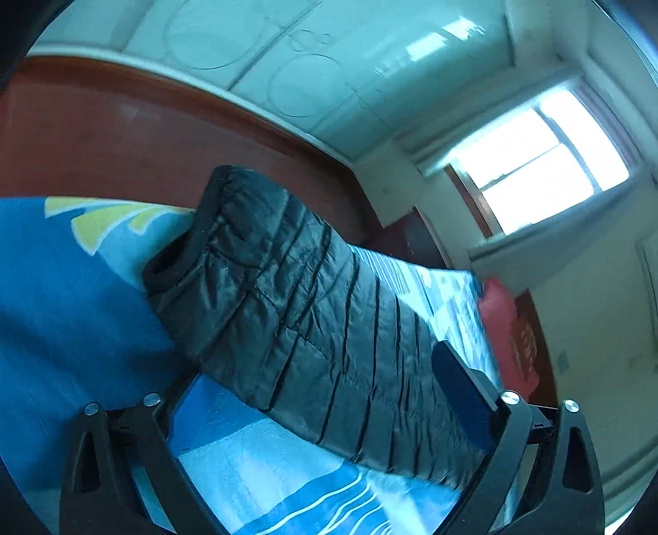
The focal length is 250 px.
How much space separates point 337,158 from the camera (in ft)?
6.70

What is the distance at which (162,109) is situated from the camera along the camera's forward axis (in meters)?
0.83

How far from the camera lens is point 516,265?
1.39m

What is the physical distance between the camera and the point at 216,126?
1.12 m

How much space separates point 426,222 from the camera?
1.58 m

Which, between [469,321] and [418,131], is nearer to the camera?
[469,321]

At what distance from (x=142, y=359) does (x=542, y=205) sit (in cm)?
228.8

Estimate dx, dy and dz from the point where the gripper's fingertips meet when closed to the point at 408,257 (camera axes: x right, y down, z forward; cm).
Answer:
(49.5, -16.2, 147.3)

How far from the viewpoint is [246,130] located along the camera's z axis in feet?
4.38

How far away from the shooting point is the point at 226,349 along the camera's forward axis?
0.346ft

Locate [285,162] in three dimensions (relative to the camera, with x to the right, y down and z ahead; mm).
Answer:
(-311, -751, 1521)

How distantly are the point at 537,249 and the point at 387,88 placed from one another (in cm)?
155.4

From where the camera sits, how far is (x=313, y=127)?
1655 mm

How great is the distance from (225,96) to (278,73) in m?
0.34

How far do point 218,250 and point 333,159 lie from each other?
216.1 centimetres

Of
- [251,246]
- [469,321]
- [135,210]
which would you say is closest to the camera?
[135,210]

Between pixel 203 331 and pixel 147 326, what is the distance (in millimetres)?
27

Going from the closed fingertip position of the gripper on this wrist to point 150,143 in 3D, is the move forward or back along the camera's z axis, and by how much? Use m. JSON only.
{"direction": "forward", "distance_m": 0.608}

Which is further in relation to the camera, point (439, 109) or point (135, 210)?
point (439, 109)

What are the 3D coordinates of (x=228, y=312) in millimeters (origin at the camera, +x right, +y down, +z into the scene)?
(-51, 17, 114)

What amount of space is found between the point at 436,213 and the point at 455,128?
74.4 centimetres

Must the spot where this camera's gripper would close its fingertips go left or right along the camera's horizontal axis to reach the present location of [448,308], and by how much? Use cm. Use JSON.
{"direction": "right", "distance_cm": 29.6}

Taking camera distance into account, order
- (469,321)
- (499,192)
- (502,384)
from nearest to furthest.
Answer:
(469,321) → (502,384) → (499,192)

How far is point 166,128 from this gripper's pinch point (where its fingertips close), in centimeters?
126.8

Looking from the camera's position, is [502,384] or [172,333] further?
[502,384]

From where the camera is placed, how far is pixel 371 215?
2.11 metres

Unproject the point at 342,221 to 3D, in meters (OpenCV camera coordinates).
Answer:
(0.069, -0.397, 1.786)
